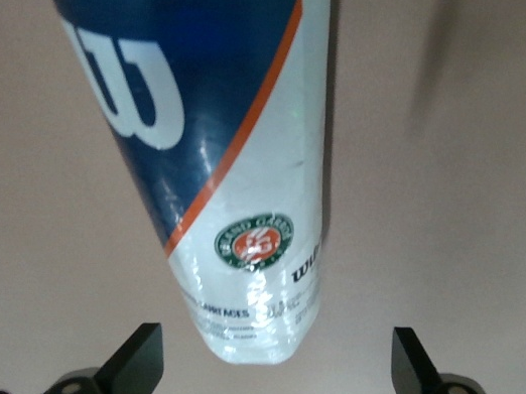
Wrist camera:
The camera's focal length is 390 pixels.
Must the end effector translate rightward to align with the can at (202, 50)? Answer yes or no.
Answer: no
